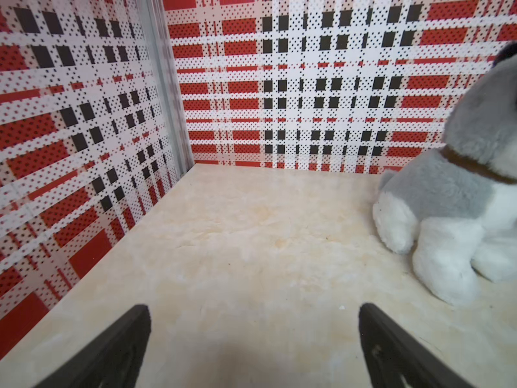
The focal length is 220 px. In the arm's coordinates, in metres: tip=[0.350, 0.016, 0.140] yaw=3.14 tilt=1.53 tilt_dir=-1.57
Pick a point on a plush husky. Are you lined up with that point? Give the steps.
Plush husky: pixel (462, 201)
Going straight down, the gripper lands: below the picture
Gap right in the picture ≈ 0.212 m
Gap up in the picture ≈ 0.127 m
Picture right, in the arm's axes = (cos(yaw), sin(yaw)) = (cos(3.14), sin(3.14)) = (-1.000, 0.002)
Picture up, in the arm's axes = (-sin(yaw), cos(yaw)) = (-0.002, -1.000)
Move = gap right × picture right + gap up × picture up = 0.212 × (-1.000, 0.002) + 0.127 × (-0.002, -1.000) = (-0.212, -0.127) m
Goal = tip + move = (0.350, 0.016) + (-0.212, -0.127) = (0.138, -0.111) m
Distance to move = √((-0.212)² + (-0.127)²) = 0.247 m
Lined up (within 0.02 m)? 0.247 ≥ 0.02, so no
